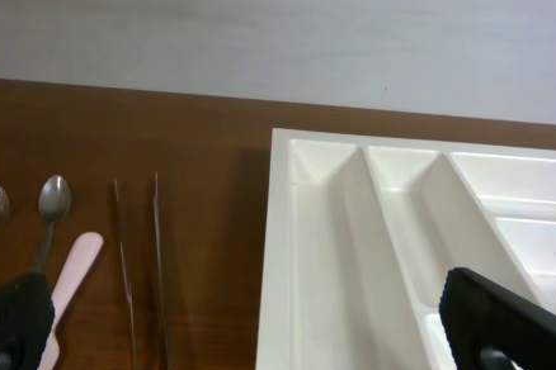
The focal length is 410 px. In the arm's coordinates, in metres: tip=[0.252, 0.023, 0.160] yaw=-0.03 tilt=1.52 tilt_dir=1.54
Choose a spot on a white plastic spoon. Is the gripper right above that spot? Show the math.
White plastic spoon: at (86, 247)
Where the gripper would land: below the image
Gap right in the image ≈ -0.124 m
Gap up in the image ≈ 0.183 m
Image right, in the arm's axes = (cos(yaw), sin(yaw)) = (cos(-0.03), sin(-0.03)) = (1.000, -0.030)
Image up, in the arm's axes = (-sin(yaw), cos(yaw)) = (0.030, 1.000)
Move = gap right × image right + gap up × image up = -0.124 × (1.000, -0.030) + 0.183 × (0.030, 1.000) = (-0.119, 0.187) m
New position = tip + move = (0.252, 0.023) + (-0.119, 0.187) = (0.133, 0.210) m
Length of the move = √((-0.119)² + 0.187²) = 0.222 m
Lined up (within 0.02 m)? 0.222 ≥ 0.02, so no
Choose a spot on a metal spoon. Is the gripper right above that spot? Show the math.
Metal spoon: at (55, 194)
Where the gripper would land: below the image
Gap right in the image ≈ -0.169 m
Gap up in the image ≈ 0.236 m
Image right, in the arm's axes = (cos(yaw), sin(yaw)) = (cos(-0.03), sin(-0.03)) = (1.000, -0.030)
Image up, in the arm's axes = (-sin(yaw), cos(yaw)) = (0.030, 1.000)
Move = gap right × image right + gap up × image up = -0.169 × (1.000, -0.030) + 0.236 × (0.030, 1.000) = (-0.162, 0.241) m
New position = tip + move = (0.252, 0.023) + (-0.162, 0.241) = (0.090, 0.264) m
Length of the move = √((-0.162)² + 0.241²) = 0.290 m
Lined up (within 0.02 m)? 0.290 ≥ 0.02, so no
